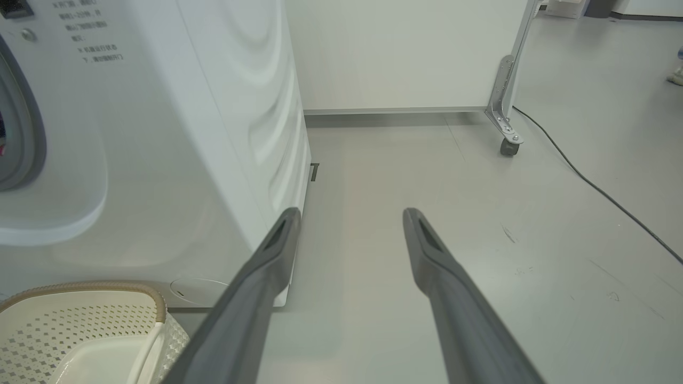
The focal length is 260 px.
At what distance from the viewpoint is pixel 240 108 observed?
30.5cm

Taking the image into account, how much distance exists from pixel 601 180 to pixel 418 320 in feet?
2.178

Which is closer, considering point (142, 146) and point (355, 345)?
point (142, 146)

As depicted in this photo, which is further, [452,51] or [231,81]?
[452,51]

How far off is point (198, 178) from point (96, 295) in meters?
0.309

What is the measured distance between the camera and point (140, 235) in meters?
0.306

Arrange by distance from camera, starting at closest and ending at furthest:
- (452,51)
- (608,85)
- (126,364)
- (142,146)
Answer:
(142,146) < (126,364) < (452,51) < (608,85)

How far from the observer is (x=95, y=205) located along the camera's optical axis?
0.287 metres

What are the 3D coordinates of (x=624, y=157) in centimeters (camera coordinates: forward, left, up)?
(73.1, -84.5, 16.0)

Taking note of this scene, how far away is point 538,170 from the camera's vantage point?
714mm

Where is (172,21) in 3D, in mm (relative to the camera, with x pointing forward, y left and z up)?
(186, 122, 139)

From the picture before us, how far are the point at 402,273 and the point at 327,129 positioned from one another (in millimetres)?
634

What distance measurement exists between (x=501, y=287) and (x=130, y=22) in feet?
1.999

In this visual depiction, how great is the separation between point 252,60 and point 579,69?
1.676m

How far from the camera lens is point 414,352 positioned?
0.422 metres

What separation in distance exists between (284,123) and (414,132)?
0.559m

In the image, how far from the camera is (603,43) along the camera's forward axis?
1.563 metres

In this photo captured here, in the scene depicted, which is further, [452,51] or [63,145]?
[452,51]

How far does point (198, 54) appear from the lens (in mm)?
219

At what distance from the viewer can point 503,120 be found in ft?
2.611

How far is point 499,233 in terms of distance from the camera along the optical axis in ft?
1.895

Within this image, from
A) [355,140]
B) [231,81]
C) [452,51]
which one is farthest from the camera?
[355,140]

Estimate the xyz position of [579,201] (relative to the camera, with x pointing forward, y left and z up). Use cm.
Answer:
(62.4, -59.2, 2.2)
